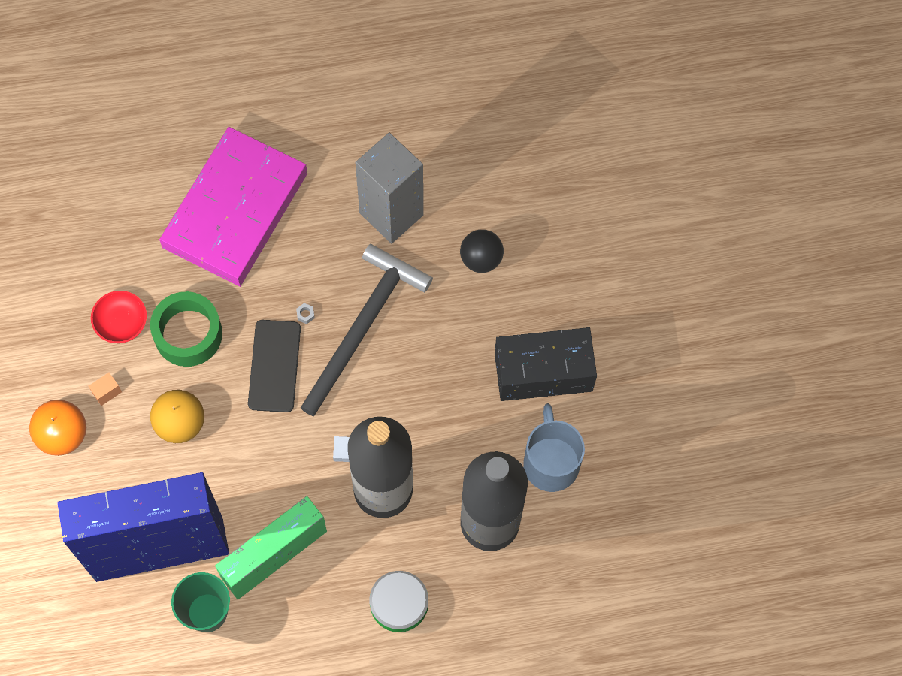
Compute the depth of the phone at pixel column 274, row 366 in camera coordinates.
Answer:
roughly 289 cm
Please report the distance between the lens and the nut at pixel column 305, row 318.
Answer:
roughly 291 cm
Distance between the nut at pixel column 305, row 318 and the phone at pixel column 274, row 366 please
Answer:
roughly 9 cm
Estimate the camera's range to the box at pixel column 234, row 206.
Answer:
roughly 294 cm
